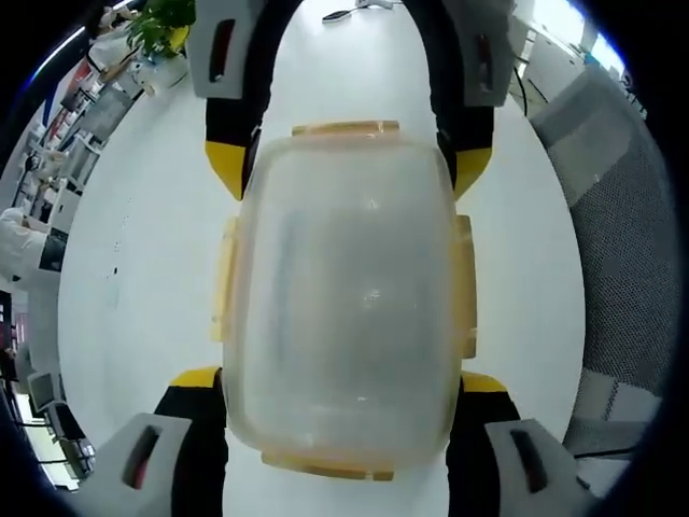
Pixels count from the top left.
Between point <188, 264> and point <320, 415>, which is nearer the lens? point <320, 415>
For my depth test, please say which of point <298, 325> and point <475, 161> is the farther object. point <298, 325>
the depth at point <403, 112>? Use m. 0.206 m
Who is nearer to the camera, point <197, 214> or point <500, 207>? point <500, 207>
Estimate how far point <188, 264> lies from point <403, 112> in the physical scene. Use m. 0.283 m
